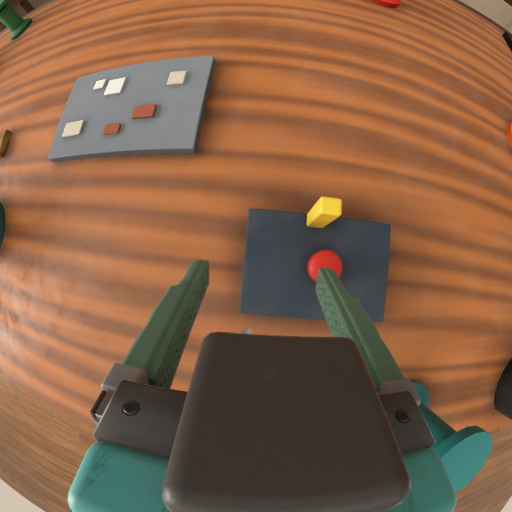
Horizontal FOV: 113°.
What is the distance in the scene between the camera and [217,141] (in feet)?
0.862

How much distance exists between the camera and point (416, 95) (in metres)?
0.259

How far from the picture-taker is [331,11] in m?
0.269

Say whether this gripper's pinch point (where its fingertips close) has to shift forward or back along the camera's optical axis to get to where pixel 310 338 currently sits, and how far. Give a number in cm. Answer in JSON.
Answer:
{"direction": "back", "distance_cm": 11.9}

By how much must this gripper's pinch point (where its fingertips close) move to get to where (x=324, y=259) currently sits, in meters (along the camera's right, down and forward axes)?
(0.047, -0.010, 0.023)

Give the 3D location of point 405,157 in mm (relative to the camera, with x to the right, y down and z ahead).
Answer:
(176, -116, 256)

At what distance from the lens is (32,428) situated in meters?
1.071

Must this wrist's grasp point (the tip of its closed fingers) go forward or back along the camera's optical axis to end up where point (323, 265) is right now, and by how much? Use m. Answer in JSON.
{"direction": "forward", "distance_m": 0.023}

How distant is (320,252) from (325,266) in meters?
0.011

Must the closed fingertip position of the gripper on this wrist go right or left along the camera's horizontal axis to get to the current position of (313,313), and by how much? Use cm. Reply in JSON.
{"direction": "right", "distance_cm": 4.4}

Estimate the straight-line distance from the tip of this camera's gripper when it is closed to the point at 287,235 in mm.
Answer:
60

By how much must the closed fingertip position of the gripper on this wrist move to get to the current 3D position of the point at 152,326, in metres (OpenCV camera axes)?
(-0.046, 0.015, -0.072)

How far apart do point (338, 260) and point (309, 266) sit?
0.023 metres

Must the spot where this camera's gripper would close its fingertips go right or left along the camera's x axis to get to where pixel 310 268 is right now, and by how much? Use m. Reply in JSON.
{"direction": "right", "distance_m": 0.036}

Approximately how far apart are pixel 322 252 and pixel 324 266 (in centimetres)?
1.1

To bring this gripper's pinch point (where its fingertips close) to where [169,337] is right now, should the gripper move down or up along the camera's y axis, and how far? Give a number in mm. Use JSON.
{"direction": "down", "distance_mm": 18}

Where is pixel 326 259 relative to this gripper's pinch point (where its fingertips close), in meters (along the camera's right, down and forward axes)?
(0.048, -0.010, 0.023)

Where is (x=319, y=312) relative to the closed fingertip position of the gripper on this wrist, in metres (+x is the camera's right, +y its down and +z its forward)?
(0.049, 0.035, 0.044)

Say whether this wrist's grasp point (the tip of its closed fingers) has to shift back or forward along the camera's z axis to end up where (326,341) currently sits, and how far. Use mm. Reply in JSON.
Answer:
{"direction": "back", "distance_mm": 121}

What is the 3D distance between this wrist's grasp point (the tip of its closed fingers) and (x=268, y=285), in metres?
0.048
